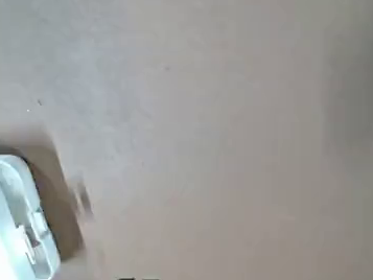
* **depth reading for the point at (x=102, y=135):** 10.5 inches
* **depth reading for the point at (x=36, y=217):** 11.8 inches
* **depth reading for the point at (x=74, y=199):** 11.8 inches
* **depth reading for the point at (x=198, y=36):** 8.8 inches
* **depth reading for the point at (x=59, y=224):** 12.4 inches
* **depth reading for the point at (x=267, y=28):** 8.3 inches
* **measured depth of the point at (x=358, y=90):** 8.4 inches
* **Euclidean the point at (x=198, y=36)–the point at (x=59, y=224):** 7.3 inches
